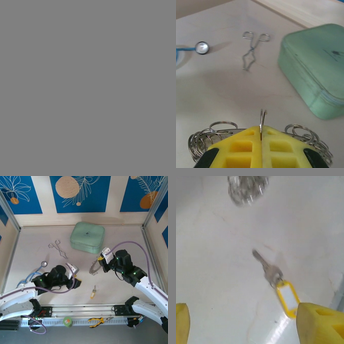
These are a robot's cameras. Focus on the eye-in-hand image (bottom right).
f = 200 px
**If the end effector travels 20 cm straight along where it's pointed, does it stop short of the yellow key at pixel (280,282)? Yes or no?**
no

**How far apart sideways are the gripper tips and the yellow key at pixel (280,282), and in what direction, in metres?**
right: 0.052 m

